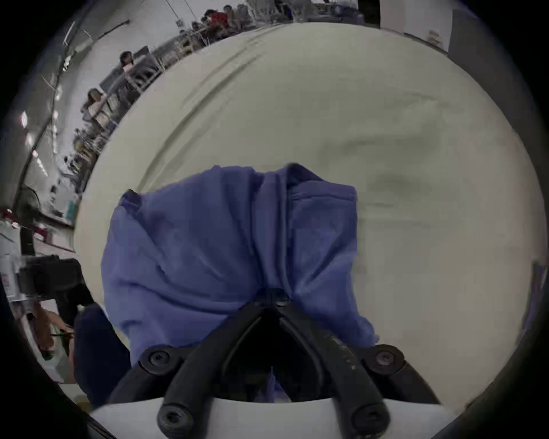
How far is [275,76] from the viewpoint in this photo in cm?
19.3
